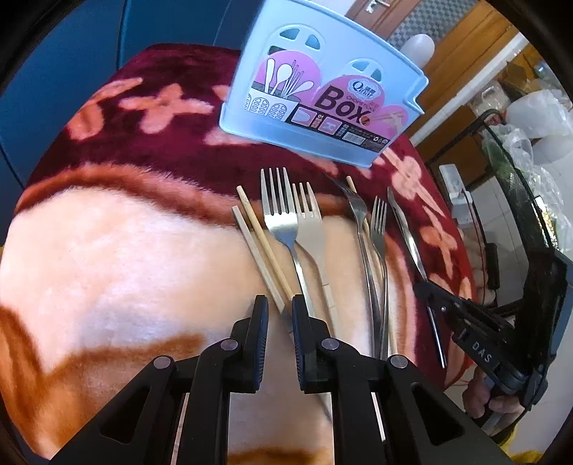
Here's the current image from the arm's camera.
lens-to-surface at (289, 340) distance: 12 centimetres
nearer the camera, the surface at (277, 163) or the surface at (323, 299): The surface at (323, 299)
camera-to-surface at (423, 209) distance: 26 centimetres
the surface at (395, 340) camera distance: 15 centimetres
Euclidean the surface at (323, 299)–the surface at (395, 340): 8 centimetres
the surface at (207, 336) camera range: 10 centimetres
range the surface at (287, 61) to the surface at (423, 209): 25 centimetres
